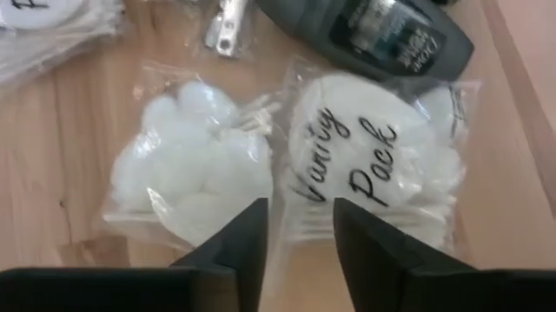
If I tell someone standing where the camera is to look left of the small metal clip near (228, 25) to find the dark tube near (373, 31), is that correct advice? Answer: no
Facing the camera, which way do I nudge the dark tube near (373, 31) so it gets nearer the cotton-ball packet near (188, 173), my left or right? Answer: right
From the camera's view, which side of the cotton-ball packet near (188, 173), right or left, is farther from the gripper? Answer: left
